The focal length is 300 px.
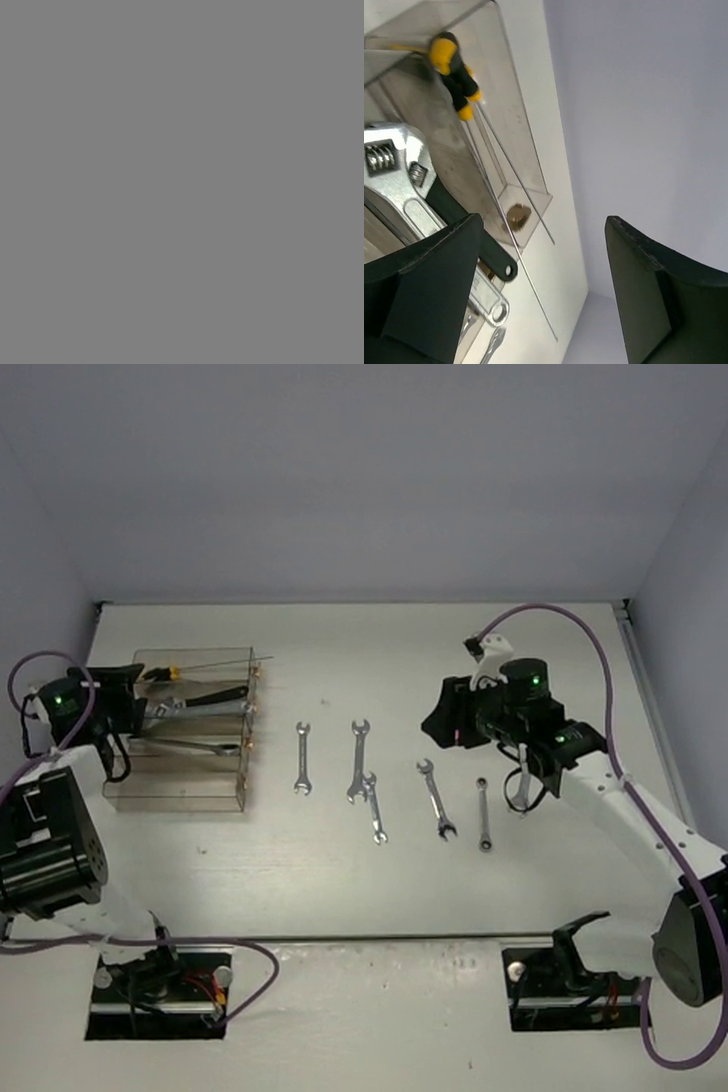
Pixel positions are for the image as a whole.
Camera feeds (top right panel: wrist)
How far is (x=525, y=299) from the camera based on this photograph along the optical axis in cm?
53.1

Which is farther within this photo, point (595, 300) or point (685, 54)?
point (595, 300)

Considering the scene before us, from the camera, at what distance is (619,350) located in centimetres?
92.9

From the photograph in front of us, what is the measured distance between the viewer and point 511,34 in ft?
1.10

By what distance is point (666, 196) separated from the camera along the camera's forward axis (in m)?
0.56

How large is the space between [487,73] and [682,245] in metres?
0.56

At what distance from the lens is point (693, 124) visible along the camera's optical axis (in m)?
0.43

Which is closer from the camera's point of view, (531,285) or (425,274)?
(425,274)

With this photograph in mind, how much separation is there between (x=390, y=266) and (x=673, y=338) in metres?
0.08

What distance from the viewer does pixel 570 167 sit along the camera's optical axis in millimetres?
609

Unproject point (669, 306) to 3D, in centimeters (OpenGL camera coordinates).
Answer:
(2.9, -3.0, -6.8)

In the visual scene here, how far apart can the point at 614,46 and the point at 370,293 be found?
1.365 feet

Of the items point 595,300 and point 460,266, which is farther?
point 595,300

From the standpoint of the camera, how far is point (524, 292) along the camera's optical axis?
52.1cm

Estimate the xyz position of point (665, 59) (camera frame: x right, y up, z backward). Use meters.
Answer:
(0.156, 0.160, -0.382)

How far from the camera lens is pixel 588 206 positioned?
2.237 feet

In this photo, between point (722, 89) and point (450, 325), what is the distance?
0.41m

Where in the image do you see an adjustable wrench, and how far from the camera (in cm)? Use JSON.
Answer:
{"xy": [387, 162], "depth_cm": 20.0}
